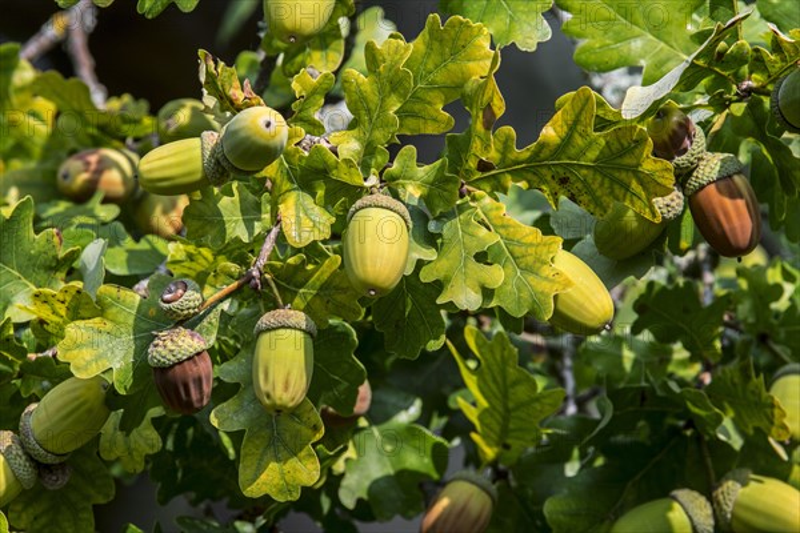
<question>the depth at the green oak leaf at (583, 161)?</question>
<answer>approximately 520 mm</answer>
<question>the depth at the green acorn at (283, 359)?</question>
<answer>approximately 500 mm</answer>
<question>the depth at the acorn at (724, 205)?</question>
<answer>approximately 534 mm</answer>
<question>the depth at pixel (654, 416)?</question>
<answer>approximately 614 mm</answer>
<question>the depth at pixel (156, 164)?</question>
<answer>approximately 519 mm</answer>
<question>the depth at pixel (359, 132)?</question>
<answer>approximately 525 mm</answer>
